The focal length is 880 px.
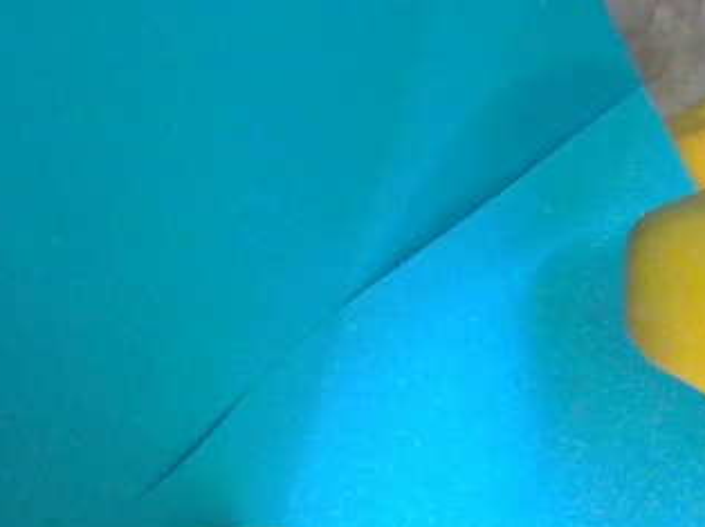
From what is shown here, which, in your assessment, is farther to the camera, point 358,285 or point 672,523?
point 672,523

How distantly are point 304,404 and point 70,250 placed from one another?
0.108 ft

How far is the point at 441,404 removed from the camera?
0.110 meters

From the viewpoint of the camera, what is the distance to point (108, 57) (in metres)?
0.076

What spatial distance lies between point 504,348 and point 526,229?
15 mm

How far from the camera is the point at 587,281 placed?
0.124 metres

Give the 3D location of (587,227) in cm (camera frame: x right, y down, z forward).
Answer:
(3.1, -0.5, 12.2)

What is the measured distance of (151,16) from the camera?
7.8 cm

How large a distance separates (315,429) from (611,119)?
60 millimetres

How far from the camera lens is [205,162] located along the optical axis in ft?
0.276

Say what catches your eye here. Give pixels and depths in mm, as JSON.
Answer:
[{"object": "paper", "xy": [169, 90], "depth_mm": 81}]

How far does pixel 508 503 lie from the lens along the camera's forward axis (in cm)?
12.0

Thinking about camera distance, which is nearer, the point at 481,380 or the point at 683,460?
the point at 481,380

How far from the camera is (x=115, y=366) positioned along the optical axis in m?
0.080

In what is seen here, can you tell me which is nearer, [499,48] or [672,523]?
[499,48]

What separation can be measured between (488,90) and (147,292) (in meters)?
0.051

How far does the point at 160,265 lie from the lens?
8.2 centimetres

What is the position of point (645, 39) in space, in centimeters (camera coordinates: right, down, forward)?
(4.2, -3.2, 13.3)
